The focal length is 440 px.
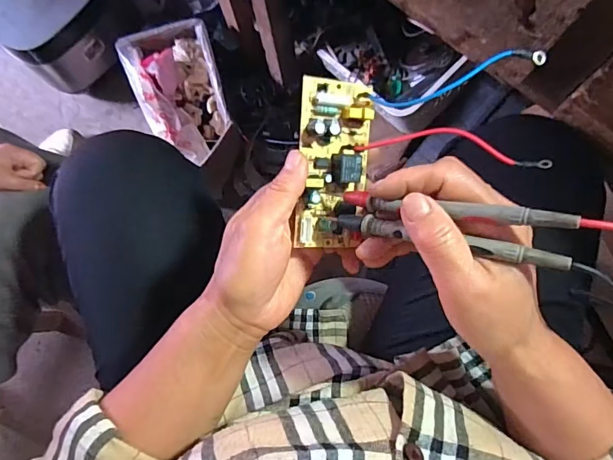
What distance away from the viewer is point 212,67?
914mm

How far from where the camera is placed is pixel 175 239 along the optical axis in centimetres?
43.4

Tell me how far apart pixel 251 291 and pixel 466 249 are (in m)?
0.127

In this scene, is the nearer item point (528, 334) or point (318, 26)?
point (528, 334)

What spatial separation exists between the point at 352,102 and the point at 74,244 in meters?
0.297

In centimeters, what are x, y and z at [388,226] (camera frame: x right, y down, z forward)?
(4.9, -0.2, 26.4)

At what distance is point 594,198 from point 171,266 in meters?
0.396

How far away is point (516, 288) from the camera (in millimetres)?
232

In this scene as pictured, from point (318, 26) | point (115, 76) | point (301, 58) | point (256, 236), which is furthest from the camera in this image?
point (115, 76)

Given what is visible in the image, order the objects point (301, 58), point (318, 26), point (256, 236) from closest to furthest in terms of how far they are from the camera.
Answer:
point (256, 236) → point (318, 26) → point (301, 58)

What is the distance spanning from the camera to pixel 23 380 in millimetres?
1026

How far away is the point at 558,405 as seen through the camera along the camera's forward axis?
0.261 meters

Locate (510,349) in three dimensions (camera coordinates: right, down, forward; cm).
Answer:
(11.5, 6.7, 25.1)

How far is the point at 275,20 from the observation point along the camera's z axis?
2.503 ft

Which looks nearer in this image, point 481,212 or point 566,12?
point 481,212

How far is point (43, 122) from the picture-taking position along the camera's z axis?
3.682ft

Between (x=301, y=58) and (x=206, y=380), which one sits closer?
(x=206, y=380)

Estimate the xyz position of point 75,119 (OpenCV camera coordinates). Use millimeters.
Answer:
(-582, -279, 1118)

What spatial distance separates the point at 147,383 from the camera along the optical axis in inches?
11.52

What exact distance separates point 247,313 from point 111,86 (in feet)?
3.359

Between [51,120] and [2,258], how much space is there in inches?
25.87

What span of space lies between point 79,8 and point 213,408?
3.123ft

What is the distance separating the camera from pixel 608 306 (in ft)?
1.800
